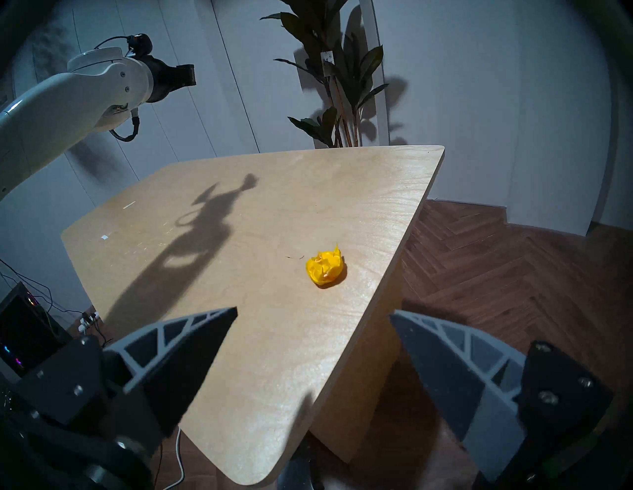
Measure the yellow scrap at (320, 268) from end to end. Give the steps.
Actual size ≈ 3.9 cm
Endpoints: (307, 274), (343, 259)
Size in the image = √((343 - 307)² + (274 - 259)²) = 39 px
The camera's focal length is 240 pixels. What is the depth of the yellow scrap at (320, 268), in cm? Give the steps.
Depth = focal length × actual size / size in the image = 240 × 3.9 / 39 = 24.0 cm
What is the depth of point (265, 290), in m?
0.26
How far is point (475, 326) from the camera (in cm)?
88.8
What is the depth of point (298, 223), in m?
0.36
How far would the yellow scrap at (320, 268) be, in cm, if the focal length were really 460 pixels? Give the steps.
Depth = focal length × actual size / size in the image = 460 × 3.9 / 39 = 46.0 cm
